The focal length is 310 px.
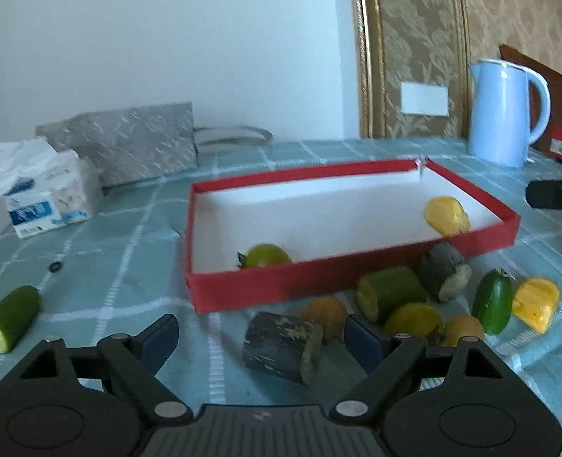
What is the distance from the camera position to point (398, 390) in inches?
2.79

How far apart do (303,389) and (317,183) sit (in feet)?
0.908

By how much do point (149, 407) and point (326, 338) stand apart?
13.2cm

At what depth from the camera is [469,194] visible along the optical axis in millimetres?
326

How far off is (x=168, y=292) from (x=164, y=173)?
320 mm

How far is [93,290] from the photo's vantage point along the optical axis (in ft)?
0.764

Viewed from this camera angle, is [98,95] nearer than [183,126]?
No

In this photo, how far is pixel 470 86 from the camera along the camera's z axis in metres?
0.772

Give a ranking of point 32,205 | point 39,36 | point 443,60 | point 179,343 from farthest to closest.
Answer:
point 443,60, point 39,36, point 32,205, point 179,343

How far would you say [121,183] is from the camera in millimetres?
464

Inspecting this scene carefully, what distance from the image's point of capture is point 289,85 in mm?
782

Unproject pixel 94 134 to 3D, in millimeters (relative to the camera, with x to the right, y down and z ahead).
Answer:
(-311, -163, 436)

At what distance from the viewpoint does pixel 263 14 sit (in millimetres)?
681

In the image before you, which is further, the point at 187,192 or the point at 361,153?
the point at 361,153

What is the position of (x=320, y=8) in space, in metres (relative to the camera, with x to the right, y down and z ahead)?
(0.120, -0.616, 0.700)

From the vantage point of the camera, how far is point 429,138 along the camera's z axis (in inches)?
28.34

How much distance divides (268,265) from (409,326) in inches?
3.92

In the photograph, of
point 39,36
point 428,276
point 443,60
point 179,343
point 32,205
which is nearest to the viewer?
point 179,343

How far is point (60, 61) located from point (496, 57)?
142.3 centimetres

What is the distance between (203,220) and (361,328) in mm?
251

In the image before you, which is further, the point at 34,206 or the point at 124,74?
the point at 124,74

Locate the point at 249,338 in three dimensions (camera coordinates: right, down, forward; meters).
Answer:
(-0.016, 0.056, 0.151)

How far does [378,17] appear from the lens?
0.645 metres
